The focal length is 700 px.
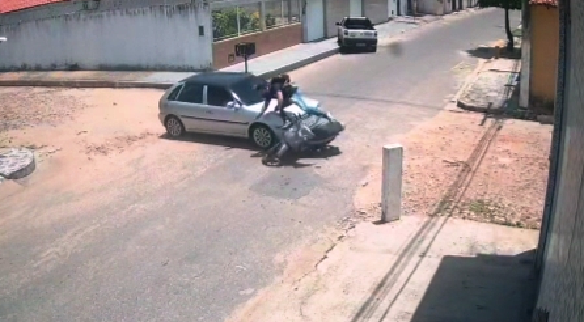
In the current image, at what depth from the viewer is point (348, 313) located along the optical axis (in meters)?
7.08

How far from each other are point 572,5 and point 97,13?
21328 mm

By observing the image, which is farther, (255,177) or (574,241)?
(255,177)

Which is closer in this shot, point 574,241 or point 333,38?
point 574,241

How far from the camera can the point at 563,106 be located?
7.64m

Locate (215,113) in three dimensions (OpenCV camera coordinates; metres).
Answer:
(-1.52, -0.94, 13.94)

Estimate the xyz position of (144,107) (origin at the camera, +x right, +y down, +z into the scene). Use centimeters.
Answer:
(-388, -139, 1852)

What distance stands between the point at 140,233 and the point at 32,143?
21.7 feet

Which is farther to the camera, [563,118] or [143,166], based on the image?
[143,166]

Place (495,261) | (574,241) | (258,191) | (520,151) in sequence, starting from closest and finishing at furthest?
(574,241) → (495,261) → (258,191) → (520,151)

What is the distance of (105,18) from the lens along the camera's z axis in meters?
24.9

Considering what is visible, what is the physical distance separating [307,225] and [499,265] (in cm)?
267

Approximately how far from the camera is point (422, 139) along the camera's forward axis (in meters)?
14.3

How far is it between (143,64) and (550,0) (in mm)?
13867

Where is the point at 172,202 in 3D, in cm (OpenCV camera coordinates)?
(-183, 63, 1072)

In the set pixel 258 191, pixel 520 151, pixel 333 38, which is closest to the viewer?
pixel 258 191

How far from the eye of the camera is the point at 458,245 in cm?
887

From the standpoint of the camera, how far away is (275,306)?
725cm

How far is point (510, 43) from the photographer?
28965 millimetres

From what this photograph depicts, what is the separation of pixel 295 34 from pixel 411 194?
20789mm

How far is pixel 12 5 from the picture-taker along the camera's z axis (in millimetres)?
29154

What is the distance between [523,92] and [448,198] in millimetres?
7380

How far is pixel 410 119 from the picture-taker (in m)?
16.3
